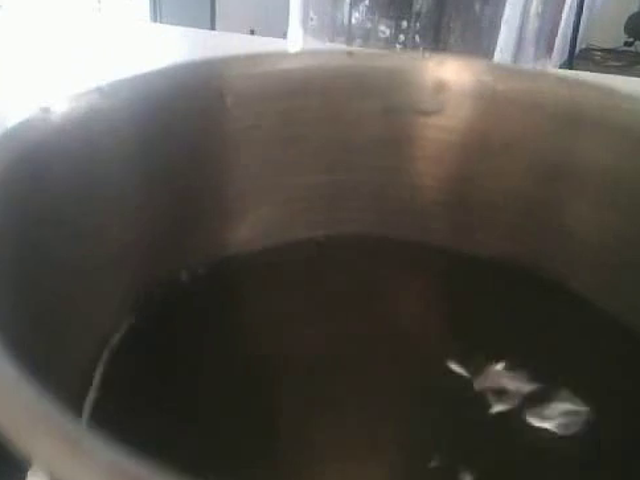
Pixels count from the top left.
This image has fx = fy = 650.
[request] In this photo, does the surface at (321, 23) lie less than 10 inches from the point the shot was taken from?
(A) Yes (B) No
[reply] (A)
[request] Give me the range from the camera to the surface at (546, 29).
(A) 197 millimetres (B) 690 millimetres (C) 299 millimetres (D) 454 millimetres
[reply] (A)
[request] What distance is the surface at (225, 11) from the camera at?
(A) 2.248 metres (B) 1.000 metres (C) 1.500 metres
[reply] (A)
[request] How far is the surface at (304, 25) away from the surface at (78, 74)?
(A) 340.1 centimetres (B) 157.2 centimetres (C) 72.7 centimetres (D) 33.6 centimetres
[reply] (D)
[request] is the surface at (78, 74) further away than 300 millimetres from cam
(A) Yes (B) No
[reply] (A)
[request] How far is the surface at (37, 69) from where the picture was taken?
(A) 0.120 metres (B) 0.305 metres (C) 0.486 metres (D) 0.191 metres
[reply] (C)
